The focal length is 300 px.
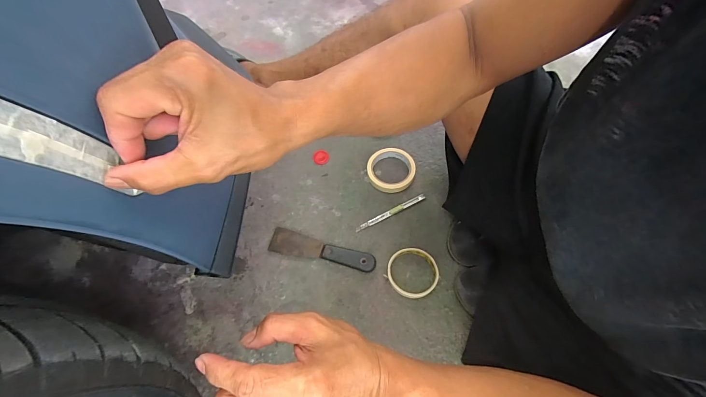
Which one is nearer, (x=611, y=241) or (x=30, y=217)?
(x=30, y=217)

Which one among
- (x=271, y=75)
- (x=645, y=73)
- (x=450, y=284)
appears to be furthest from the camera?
(x=271, y=75)

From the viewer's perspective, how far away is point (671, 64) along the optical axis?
190 millimetres

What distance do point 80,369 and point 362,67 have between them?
288 mm

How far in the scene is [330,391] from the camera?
20.9 cm

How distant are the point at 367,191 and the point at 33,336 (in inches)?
19.27

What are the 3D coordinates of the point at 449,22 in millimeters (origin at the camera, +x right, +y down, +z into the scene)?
(89, -162, 276)

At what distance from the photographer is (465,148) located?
1.544 ft

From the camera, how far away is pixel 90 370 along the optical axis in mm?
186

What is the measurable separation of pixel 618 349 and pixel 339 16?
0.94 m

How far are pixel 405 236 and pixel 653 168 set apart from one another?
0.37 m

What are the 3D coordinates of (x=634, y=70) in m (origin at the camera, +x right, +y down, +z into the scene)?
(0.203, -0.092, 0.215)

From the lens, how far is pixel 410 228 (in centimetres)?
56.6

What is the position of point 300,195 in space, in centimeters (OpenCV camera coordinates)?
(-10.6, -0.5, 60.4)

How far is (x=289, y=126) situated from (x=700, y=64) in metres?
0.26

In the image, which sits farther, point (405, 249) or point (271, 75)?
point (271, 75)

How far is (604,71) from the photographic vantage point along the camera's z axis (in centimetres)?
24.0

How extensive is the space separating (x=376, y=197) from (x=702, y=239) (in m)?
0.44

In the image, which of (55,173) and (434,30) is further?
(434,30)

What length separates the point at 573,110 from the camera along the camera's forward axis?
0.28m

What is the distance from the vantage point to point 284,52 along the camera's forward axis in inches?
32.73

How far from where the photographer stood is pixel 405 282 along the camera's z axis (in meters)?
0.52

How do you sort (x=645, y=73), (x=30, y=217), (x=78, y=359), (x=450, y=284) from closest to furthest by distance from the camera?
(x=30, y=217) → (x=78, y=359) → (x=645, y=73) → (x=450, y=284)
